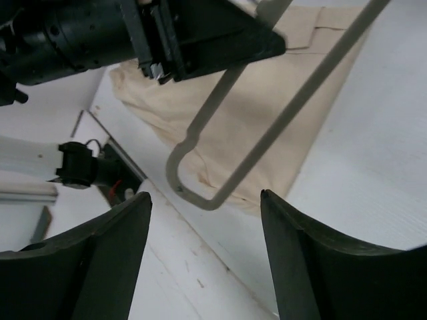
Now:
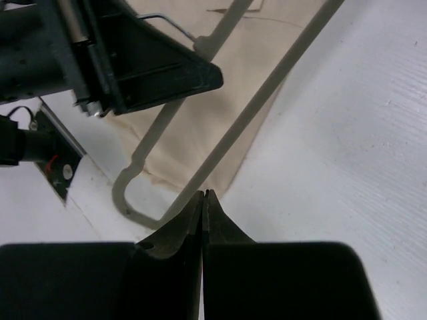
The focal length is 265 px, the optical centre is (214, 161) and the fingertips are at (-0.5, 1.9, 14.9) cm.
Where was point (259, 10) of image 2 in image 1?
[308, 47]
